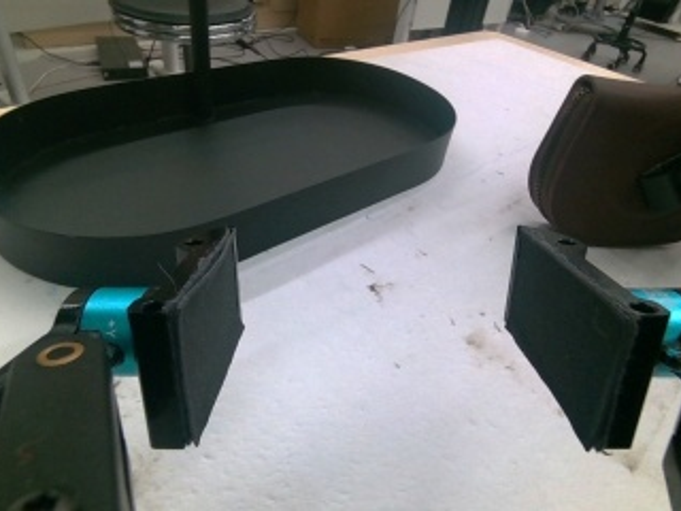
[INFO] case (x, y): column 618, row 160
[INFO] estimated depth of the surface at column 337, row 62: 0.374 meters
